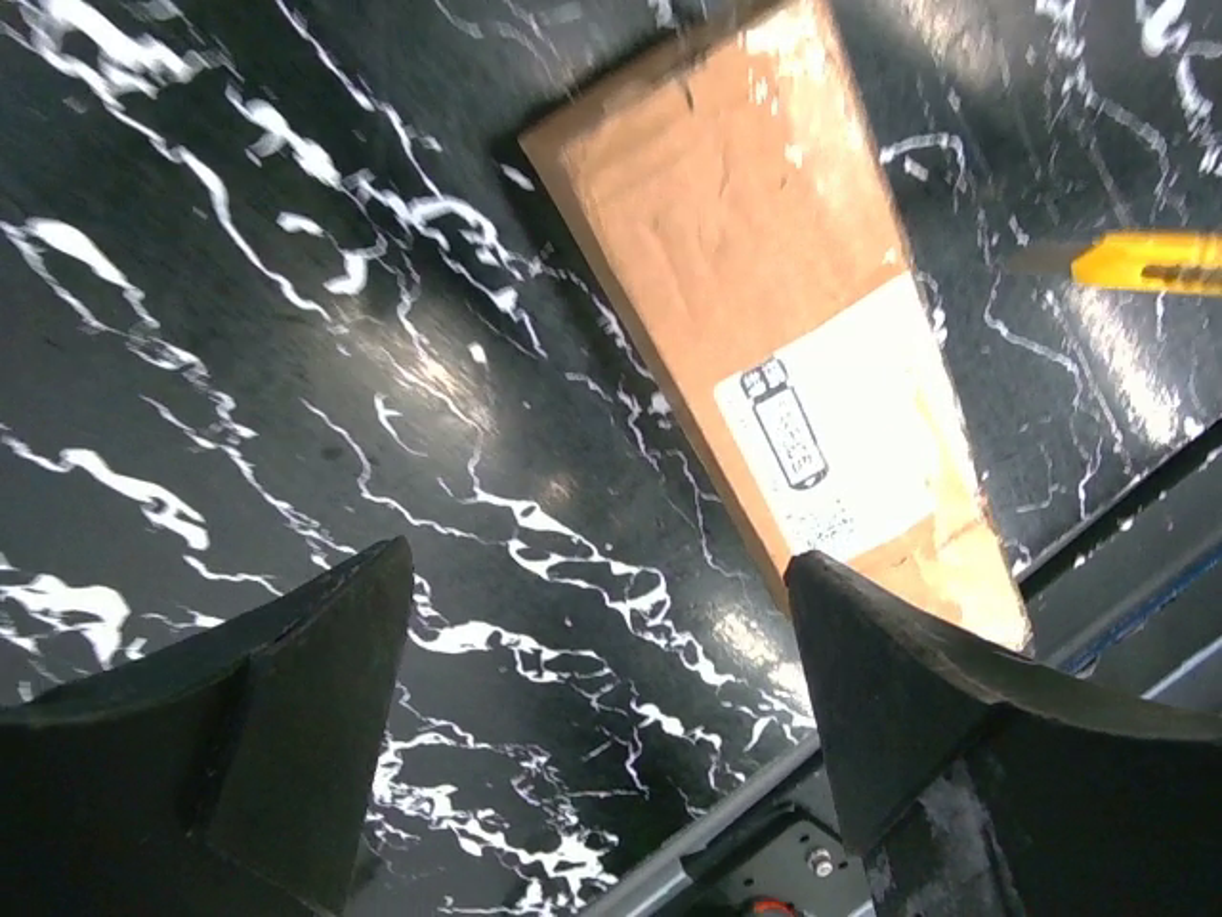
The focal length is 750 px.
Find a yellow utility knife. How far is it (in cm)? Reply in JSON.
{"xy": [1156, 262], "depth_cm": 20.9}
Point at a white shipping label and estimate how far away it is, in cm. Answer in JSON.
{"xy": [837, 444], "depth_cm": 21.7}
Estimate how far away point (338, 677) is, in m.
0.106
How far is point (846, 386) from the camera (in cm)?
21.0
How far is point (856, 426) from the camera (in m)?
0.216
